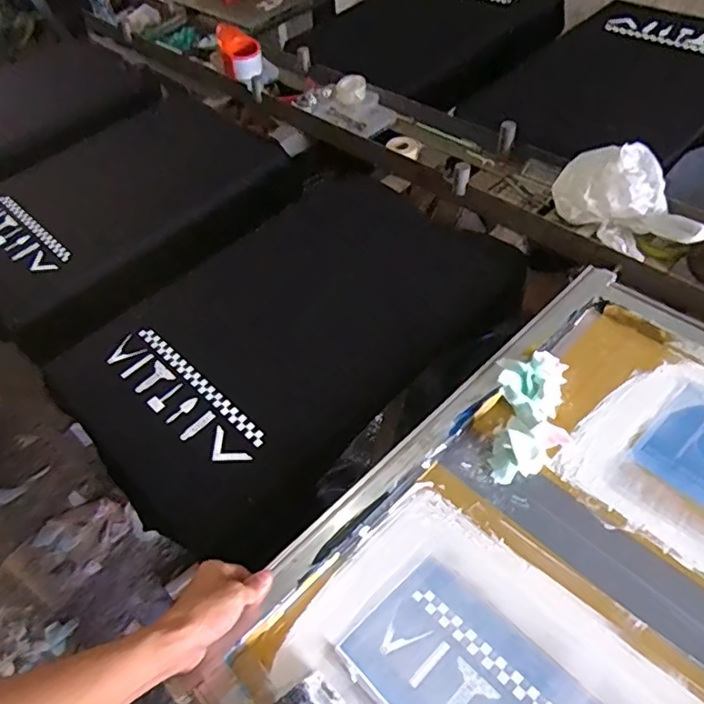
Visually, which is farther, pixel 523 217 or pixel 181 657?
pixel 523 217

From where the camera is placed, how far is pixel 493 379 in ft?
2.465

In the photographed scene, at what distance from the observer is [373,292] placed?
1.177 m

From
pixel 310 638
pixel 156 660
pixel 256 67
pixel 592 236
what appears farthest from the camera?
pixel 256 67

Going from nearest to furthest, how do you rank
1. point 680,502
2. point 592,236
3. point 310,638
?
point 310,638 < point 680,502 < point 592,236

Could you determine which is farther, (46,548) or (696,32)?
(46,548)

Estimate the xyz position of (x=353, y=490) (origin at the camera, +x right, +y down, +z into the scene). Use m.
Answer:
(0.000, 0.160, 0.674)

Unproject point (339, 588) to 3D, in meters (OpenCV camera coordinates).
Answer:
(-0.014, 0.255, 0.626)

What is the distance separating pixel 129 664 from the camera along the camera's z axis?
18.91 inches

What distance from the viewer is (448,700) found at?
55.6 centimetres

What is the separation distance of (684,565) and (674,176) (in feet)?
3.575

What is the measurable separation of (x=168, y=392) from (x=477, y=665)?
0.520 metres

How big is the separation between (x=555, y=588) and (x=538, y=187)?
693mm

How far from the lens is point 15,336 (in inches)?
44.07

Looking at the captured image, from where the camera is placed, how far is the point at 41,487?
6.270ft

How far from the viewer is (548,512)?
0.667m

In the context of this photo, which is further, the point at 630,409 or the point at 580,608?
the point at 630,409

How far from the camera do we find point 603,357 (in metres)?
0.804

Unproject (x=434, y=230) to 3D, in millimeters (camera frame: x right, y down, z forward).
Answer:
(154, -231, 1121)

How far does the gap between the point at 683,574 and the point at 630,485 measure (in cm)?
10.2

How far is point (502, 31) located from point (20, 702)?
182.8cm

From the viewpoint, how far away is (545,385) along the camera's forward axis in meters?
0.757

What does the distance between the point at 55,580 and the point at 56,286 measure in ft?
3.461
